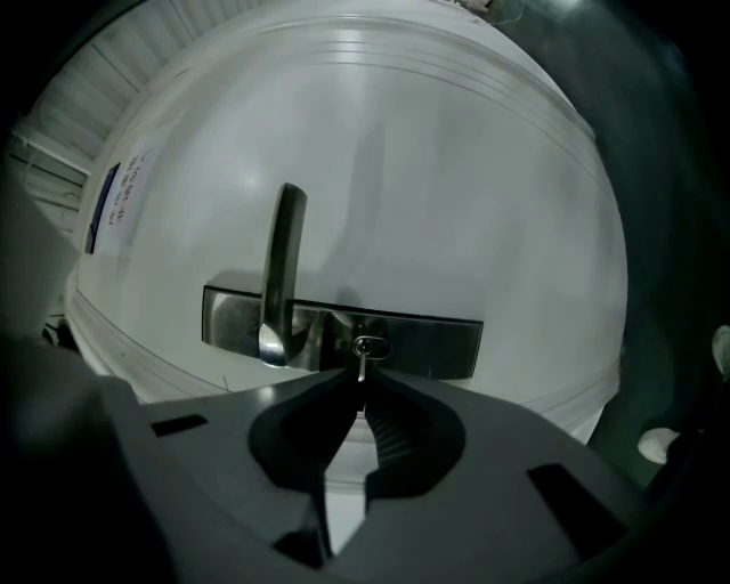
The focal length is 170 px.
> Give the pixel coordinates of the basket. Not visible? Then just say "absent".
absent
> Find a metal lock plate and give the pixel. Not visible? Then just say "absent".
(x=422, y=343)
> distance from camera to pixel (x=311, y=195) (cm)? No need to be exact.
17
> Can you see the keyhole?
yes
> Need depth of pixel (x=211, y=348) from the camera. Answer in cm. No need to be exact.
16
